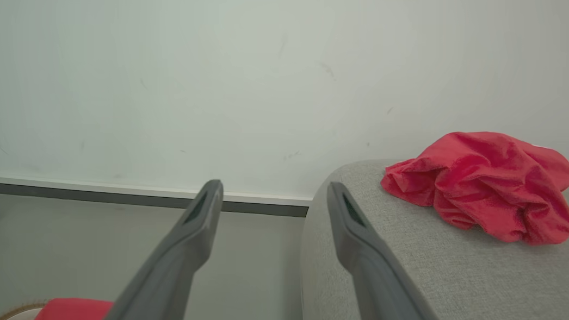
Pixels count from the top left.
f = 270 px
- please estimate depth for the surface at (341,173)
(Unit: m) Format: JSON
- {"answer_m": 0.439}
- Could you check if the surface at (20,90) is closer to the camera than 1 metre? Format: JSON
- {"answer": true}
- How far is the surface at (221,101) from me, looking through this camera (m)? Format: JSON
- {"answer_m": 0.637}
